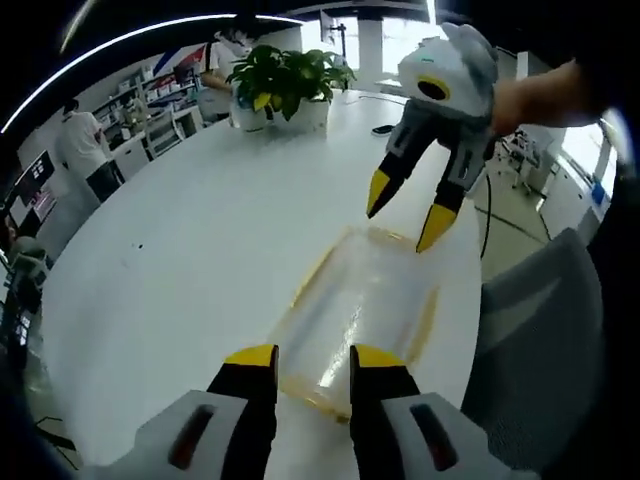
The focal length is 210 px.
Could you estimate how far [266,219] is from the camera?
0.353 m

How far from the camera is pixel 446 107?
123 mm

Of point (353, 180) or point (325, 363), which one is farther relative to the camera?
point (353, 180)

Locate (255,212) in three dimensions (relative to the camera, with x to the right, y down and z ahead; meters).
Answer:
(-0.111, -0.062, 0.367)

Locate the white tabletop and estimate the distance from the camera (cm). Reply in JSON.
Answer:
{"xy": [180, 250], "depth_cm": 31.8}

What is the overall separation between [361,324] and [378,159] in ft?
1.354

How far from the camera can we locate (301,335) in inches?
8.78

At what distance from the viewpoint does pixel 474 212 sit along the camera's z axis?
1.141 ft

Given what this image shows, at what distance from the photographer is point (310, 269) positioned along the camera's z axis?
0.924 ft

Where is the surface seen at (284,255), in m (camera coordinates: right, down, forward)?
(-0.047, 0.012, 0.299)

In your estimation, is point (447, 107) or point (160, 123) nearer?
point (447, 107)

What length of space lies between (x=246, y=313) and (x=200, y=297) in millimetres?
78

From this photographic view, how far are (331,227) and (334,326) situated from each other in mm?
158

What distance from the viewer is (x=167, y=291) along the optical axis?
264 millimetres

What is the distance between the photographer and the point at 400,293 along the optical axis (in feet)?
0.819

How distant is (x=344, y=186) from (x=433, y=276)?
0.790 feet

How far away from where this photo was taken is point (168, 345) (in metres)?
0.208

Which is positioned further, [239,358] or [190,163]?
[190,163]
